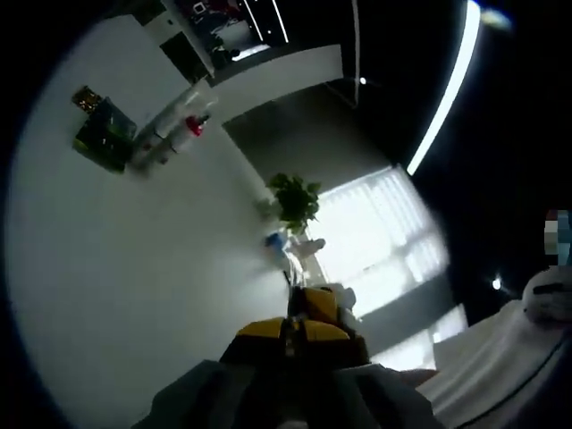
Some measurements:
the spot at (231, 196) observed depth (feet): 2
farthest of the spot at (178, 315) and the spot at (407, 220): spot at (407, 220)
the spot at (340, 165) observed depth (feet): 9
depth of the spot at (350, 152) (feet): 9
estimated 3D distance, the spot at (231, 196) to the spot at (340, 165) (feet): 7
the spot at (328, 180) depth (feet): 8
